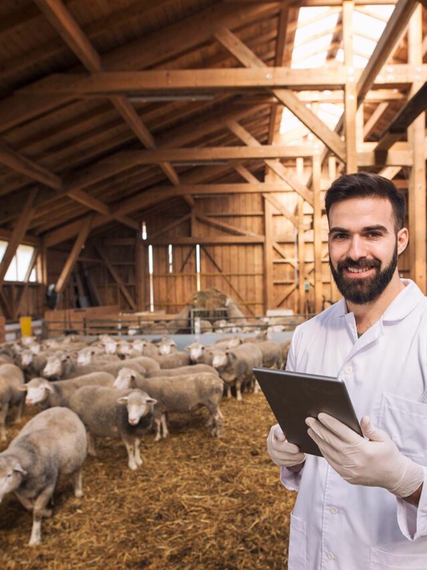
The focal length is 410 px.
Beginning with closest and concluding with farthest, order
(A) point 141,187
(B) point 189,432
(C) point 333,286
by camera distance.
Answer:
(B) point 189,432
(C) point 333,286
(A) point 141,187

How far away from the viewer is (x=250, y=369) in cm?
703

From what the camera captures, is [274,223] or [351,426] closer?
[351,426]

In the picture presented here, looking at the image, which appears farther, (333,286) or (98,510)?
(333,286)

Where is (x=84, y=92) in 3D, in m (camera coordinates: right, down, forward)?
(-2.03, -3.02, 6.43)

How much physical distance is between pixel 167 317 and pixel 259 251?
7317 millimetres

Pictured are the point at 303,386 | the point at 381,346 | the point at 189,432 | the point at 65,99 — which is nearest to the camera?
the point at 303,386

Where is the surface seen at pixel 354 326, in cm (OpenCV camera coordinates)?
(53, 15, 153)

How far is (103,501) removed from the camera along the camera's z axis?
377 centimetres

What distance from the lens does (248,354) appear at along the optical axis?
23.8ft

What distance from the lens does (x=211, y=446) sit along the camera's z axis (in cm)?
494

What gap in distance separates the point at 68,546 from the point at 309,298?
566 inches

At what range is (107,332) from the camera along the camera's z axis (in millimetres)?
11836

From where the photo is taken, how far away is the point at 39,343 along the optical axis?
9359 mm

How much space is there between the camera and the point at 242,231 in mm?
19125

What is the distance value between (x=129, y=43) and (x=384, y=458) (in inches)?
292

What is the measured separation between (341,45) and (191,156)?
4801mm

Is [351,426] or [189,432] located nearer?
[351,426]

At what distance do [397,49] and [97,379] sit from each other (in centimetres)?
1073

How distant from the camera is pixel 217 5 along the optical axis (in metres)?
6.95

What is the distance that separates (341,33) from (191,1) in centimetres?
489

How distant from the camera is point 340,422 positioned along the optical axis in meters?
1.19

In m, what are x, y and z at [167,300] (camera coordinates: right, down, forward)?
(-2.22, 0.72, 19.59)
